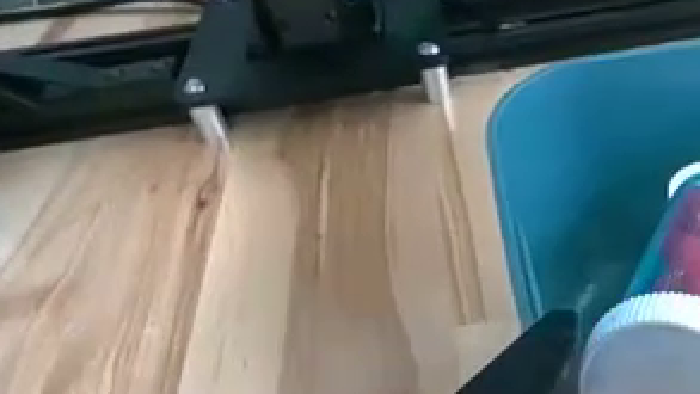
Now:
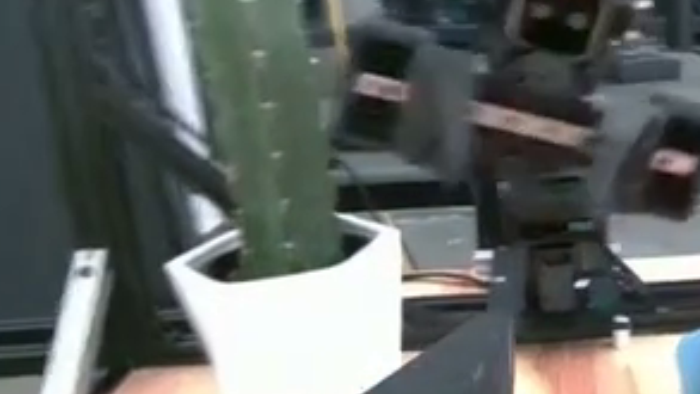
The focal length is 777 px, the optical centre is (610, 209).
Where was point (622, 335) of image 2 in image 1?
[437, 78]
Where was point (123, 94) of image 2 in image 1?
out of view
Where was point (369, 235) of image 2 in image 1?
out of view
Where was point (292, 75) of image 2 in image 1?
out of view
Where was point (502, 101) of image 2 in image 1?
out of view
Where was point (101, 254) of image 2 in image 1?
out of view
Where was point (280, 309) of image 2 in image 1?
out of view
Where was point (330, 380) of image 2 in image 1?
out of view
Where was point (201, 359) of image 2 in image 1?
out of view
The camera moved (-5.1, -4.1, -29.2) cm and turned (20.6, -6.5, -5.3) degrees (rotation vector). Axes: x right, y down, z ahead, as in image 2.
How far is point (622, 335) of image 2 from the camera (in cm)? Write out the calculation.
Match in image 1: (437, 78)
Lens distortion: small
Without the rotation = (437, 78) rotated by (-20.6, 6.5, 5.3) degrees = (528, 349)
Parallax in x = 528 - 622 = -94 px
Pixels from centre = 528 - 610 = -82 px
Depth = (focal length × move right - pixels from centre × move ahead) / parallax = (777 × (-5.1) - (-82) × (-29.2)) / (-94) = (-3962.7 - 2394.4) / (-94) = -6357.1 / (-94) = 67.6 cm
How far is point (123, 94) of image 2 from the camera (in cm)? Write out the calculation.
Match in image 1: out of view, so can't triangulate
Depth by eye ≈ 58.8 cm
